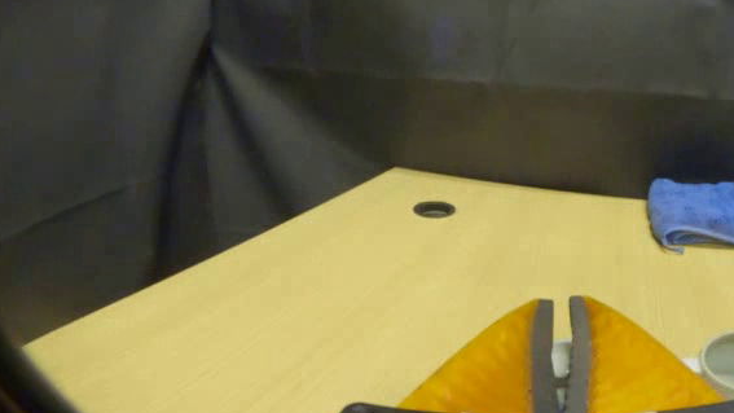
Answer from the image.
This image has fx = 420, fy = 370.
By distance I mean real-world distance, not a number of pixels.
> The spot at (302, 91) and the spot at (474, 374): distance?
29.0 inches
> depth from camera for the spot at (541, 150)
23.2 inches
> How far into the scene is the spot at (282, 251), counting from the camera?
17.9 inches
